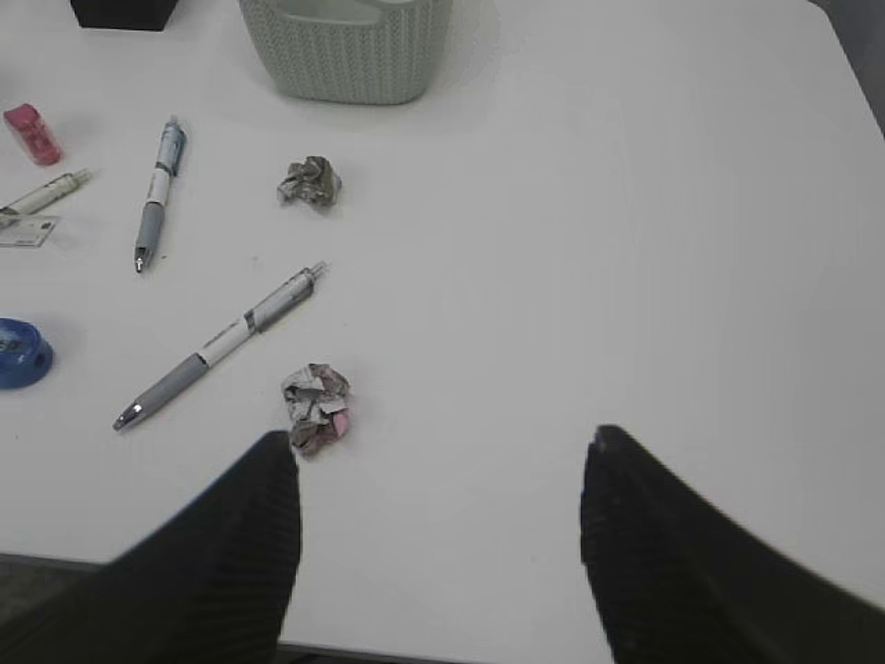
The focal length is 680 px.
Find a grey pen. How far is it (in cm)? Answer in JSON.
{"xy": [173, 139], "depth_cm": 48.9}
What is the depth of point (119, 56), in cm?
56.3
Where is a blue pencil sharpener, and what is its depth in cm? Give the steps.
Location: (25, 353)
Endpoints: (26, 324), (26, 385)
Apparent size = 385 - 324 = 61 px
Actual size ≈ 3.4 cm
Depth = focal length * actual size / apparent size = 680 * 3.4 / 61 = 37.9 cm
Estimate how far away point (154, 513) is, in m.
0.34
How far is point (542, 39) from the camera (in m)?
0.59
